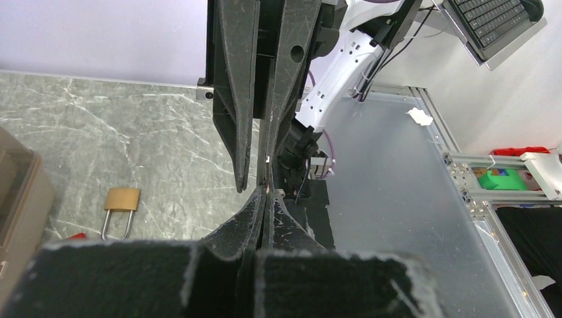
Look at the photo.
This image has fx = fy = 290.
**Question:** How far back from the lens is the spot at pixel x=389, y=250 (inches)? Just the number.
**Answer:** 24.3

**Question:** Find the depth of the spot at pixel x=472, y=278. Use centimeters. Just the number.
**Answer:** 62.0

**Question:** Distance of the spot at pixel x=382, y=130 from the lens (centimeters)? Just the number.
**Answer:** 83.3

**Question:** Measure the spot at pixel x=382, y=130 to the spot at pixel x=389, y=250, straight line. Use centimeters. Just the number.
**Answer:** 36.1

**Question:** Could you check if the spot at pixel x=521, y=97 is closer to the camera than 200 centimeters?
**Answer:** yes

